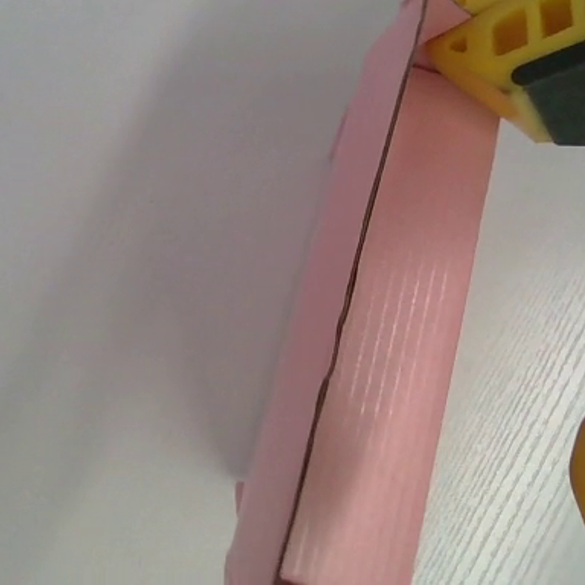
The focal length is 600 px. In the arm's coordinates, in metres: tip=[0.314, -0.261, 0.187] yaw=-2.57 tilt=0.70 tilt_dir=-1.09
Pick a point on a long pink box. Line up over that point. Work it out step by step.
Long pink box: pixel (399, 311)
Going straight down, the gripper lands at: (253, 392)
Error right in the image: about 0.035 m
Error up in the image: about 0.025 m
Image right, in the arm's axes = (cos(yaw), sin(yaw)) = (cos(-2.57), sin(-2.57)) = (-0.841, -0.541)
Image up, in the arm's axes = (-sin(yaw), cos(yaw)) = (0.541, -0.841)
Move = error right * image right + error up * image up = 0.035 * (-0.841, -0.541) + 0.025 * (0.541, -0.841) = (-0.016, -0.040) m
New position = tip + move = (0.314, -0.261) + (-0.016, -0.040) = (0.298, -0.301) m
Distance to move = sqrt((-0.016)^2 + (-0.040)^2) = 0.043 m
Lined up before the move (within 0.02 m)? 0.043 >= 0.02, so no
